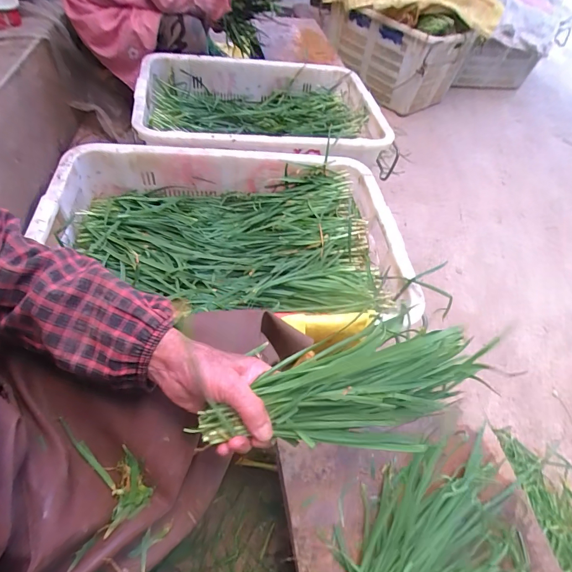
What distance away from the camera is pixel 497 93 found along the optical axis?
2.043m

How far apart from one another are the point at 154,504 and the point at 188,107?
1.023 metres

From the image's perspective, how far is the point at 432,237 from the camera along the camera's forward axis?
1291mm

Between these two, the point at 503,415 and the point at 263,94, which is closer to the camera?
the point at 503,415

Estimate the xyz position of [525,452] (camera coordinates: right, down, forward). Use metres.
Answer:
(0.575, 0.398, 0.841)

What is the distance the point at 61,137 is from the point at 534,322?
1.664m

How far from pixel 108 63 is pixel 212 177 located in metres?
0.659

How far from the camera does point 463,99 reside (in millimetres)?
1992

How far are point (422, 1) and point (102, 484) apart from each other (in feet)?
6.312

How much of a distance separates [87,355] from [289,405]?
0.208 metres

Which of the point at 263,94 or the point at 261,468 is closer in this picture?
the point at 261,468

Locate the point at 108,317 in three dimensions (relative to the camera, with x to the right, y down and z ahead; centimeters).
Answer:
(-17.8, 3.1, 35.0)

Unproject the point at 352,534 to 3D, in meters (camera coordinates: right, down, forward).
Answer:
(0.089, 0.333, 0.471)

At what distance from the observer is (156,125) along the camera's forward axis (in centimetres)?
85.3

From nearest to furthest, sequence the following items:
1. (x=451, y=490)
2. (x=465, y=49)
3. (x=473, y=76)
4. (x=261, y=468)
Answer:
(x=451, y=490) → (x=261, y=468) → (x=465, y=49) → (x=473, y=76)

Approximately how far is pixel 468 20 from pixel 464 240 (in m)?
1.075

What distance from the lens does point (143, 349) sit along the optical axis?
0.345 meters

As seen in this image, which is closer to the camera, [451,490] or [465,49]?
[451,490]

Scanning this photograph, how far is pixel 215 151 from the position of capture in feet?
2.650

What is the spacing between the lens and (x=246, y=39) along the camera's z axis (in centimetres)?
114.0

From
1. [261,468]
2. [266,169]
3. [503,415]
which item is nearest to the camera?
[261,468]

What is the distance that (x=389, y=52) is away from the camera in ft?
5.338

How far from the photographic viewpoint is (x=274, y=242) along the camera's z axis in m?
0.739
